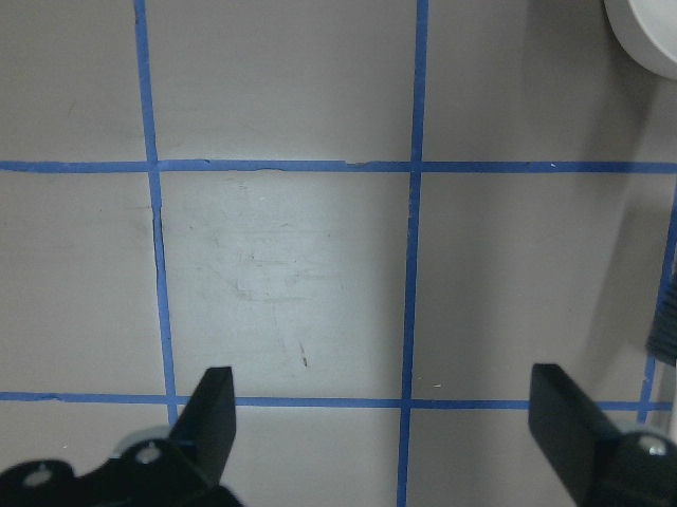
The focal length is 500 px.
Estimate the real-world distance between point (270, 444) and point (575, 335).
32.6 centimetres.

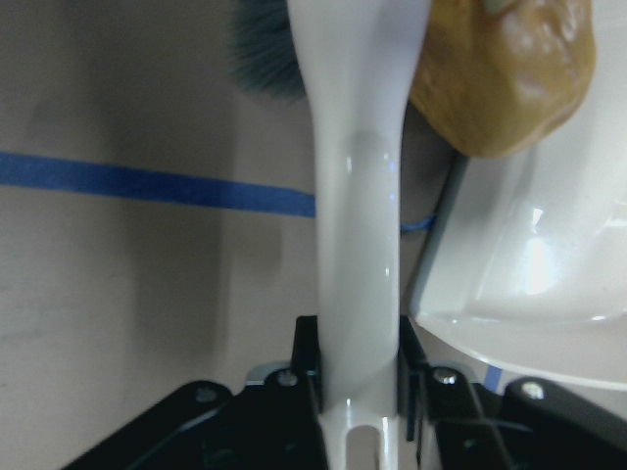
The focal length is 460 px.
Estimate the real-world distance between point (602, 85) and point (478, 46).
10.3 centimetres.

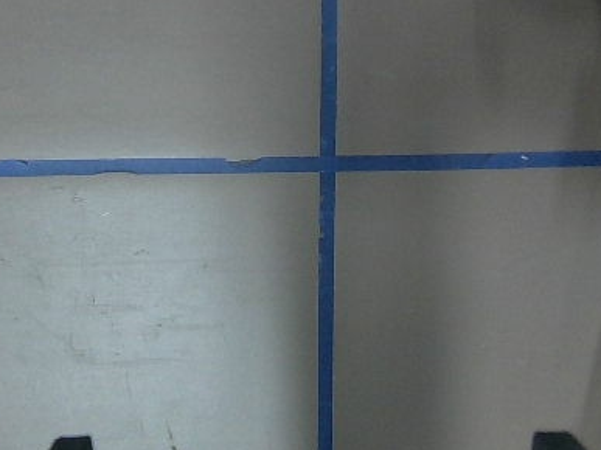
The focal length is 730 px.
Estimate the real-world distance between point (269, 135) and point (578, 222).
20.4 centimetres.

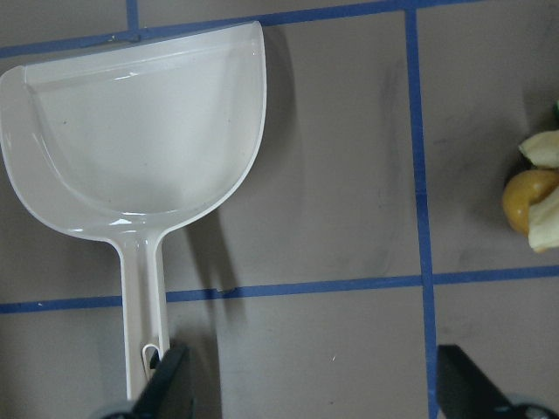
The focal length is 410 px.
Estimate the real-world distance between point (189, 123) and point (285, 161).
9.1 centimetres.

